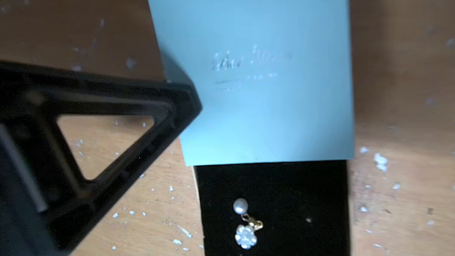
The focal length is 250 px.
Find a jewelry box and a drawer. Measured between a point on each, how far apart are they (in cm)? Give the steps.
Jewelry box: pixel (250, 16), depth ~ 11.1 cm
Drawer: pixel (312, 190), depth ~ 12.8 cm
Difference in the image plane ~ 8.1 cm
Depth difference = 12.8 - 11.1 = 1.7 cm
Straight-line distance = sqrt(difference in the image plane**2 + depth difference**2) = sqrt(8.1**2 + 1.7**2) = 8.3 cm
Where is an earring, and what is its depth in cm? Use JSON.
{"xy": [249, 229], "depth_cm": 14.3}
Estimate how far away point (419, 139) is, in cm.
14.0
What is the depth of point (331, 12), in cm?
10.3
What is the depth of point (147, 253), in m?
0.224
